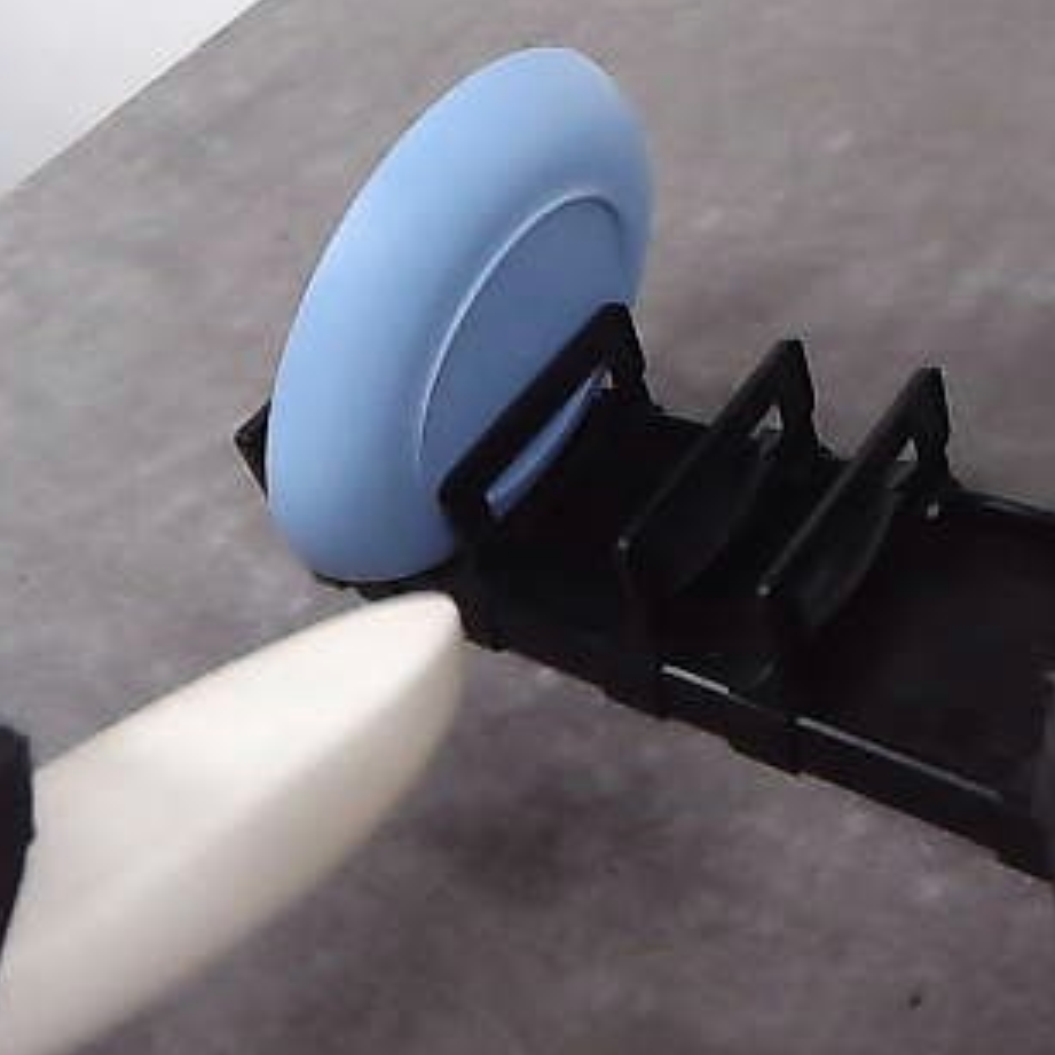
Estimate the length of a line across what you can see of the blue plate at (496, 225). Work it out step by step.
Physical size: about 18.4 cm
Edge pixels: (287, 537), (611, 84)
Size in the image = sqrt((611 - 287)^2 + (537 - 84)^2) = 557 px
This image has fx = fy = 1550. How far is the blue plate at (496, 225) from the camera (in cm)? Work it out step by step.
Distance from the camera = focal length * physical size / size in the image = 1550 * 18.4 / 557 = 51.2 cm
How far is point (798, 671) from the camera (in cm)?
47.0
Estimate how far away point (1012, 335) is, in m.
0.601
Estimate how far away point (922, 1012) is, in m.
0.411
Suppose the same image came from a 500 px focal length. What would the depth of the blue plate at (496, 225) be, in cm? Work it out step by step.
Distance from the camera = focal length * physical size / size in the image = 500 * 18.4 / 557 = 16.5 cm
